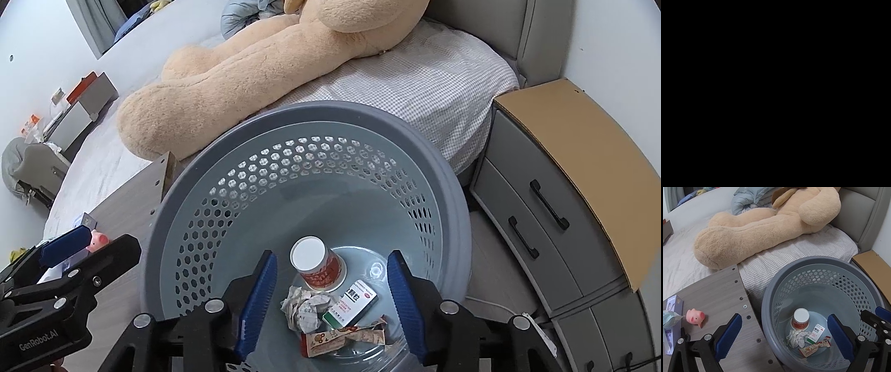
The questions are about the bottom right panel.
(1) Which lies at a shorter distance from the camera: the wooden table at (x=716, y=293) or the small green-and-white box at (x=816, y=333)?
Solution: The wooden table.
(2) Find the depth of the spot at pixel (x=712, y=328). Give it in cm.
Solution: ~17.7 cm.
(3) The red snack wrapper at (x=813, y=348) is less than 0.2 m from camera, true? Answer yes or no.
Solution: No.
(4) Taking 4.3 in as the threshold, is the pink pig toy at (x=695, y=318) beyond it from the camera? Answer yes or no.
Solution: Yes.
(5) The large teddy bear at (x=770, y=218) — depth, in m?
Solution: ~0.477 m.
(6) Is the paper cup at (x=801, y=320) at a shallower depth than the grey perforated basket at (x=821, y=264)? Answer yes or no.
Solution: No.
